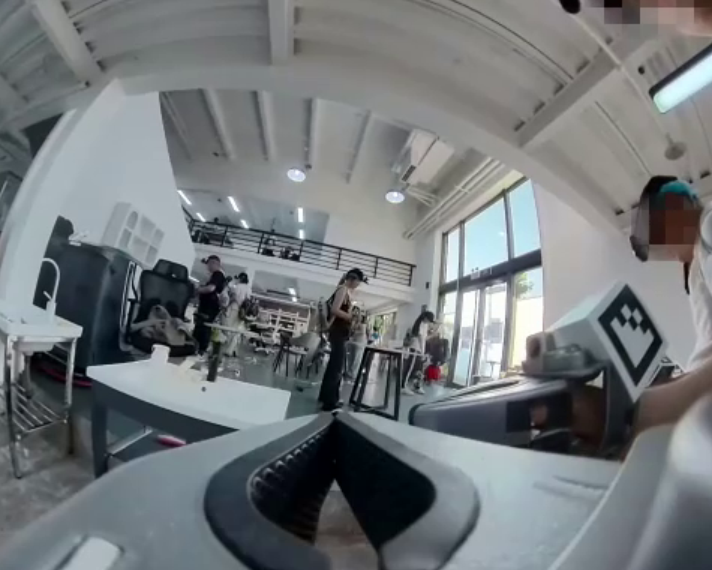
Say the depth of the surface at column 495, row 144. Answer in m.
1.53 meters.

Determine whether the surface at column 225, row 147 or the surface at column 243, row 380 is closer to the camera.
The surface at column 243, row 380.

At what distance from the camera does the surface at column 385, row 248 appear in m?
7.53 meters.

